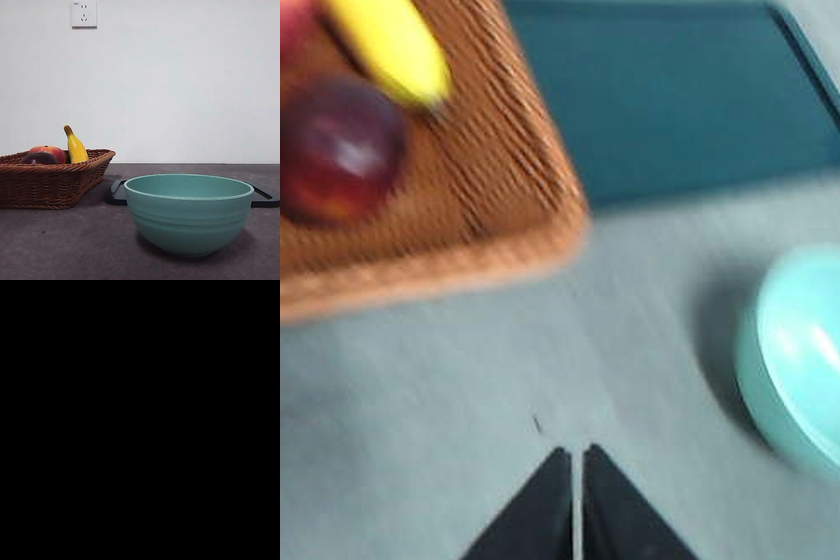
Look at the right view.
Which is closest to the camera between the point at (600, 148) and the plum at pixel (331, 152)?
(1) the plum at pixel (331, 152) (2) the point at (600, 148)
(1)

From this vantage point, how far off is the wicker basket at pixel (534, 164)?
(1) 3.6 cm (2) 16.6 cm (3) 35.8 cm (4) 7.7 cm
(3)

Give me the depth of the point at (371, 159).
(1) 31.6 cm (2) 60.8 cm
(1)

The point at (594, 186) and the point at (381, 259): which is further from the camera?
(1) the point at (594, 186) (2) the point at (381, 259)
(1)

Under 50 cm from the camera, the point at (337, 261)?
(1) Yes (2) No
(1)

